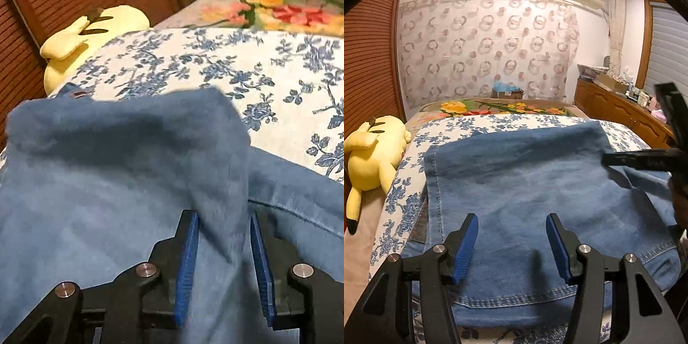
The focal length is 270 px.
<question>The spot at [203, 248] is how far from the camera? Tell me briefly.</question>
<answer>The depth of the spot at [203, 248] is 13.1 centimetres.</answer>
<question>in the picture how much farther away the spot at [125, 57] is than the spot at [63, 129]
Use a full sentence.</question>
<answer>The extra depth of the spot at [125, 57] over the spot at [63, 129] is 19.7 centimetres.</answer>
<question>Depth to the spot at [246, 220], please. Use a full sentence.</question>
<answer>In this image, the depth of the spot at [246, 220] is roughly 13.3 centimetres.</answer>
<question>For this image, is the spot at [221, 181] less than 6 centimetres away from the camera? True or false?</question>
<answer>false</answer>
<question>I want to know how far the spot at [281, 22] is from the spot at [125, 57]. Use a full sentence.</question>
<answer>The actual distance between the spot at [281, 22] and the spot at [125, 57] is close to 73.4 centimetres.</answer>
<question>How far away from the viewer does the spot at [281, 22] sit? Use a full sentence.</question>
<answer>The spot at [281, 22] lies at roughly 81.4 centimetres from the camera.</answer>
